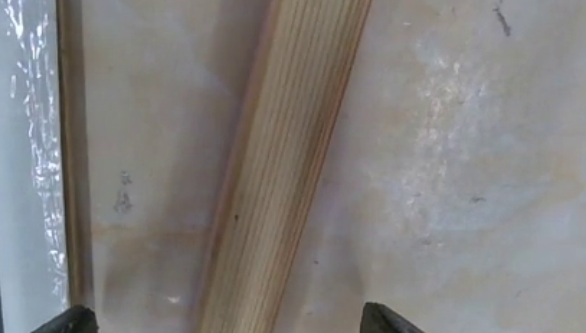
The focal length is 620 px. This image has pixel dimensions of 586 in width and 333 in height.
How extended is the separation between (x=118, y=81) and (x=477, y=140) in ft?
0.265

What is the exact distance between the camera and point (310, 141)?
0.142 m

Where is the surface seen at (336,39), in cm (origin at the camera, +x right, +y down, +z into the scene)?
(0.9, -2.6, 13.5)

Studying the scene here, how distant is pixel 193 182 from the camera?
0.469ft

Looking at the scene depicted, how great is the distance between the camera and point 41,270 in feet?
0.472

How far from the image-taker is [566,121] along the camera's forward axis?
145 millimetres

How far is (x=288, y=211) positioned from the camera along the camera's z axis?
5.77 inches

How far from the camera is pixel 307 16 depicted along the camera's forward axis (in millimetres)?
133

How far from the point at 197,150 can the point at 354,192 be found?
0.037 metres

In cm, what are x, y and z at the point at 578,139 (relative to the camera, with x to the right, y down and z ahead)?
(6.4, -0.6, 14.7)

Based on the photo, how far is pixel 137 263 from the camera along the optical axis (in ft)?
0.484

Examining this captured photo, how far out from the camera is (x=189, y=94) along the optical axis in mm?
137

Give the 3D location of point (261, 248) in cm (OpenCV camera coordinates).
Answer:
(-0.8, 2.0, 14.9)

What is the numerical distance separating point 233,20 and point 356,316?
0.254 feet

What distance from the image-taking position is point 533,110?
5.67 inches

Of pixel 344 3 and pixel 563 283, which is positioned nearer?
pixel 344 3

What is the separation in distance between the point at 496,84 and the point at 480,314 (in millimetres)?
58

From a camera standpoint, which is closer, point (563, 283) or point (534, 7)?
point (534, 7)

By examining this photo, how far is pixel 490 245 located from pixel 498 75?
41 millimetres
